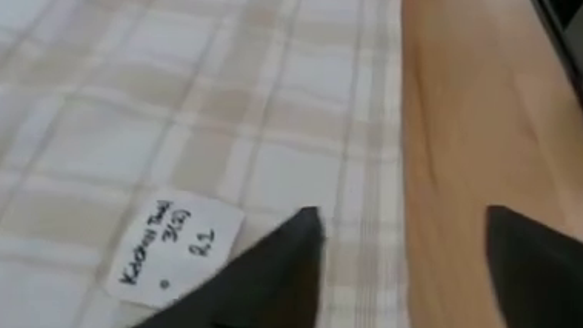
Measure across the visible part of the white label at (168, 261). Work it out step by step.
Actual span ≈ 4.5 cm
Edge pixels: (151, 305), (195, 196)
Apparent span = √((195 − 151)² + (305 − 196)²) = 118 px
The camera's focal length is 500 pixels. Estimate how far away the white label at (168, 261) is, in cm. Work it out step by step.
Distance from the camera = focal length × actual span ÷ apparent span = 500 × 4.5 ÷ 118 = 19.1 cm
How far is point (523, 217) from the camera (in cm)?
9.7
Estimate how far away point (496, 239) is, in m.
0.10
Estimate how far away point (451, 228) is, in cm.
22.4
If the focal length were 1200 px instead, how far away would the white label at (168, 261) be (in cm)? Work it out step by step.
Distance from the camera = focal length × actual span ÷ apparent span = 1200 × 4.5 ÷ 118 = 45.8 cm
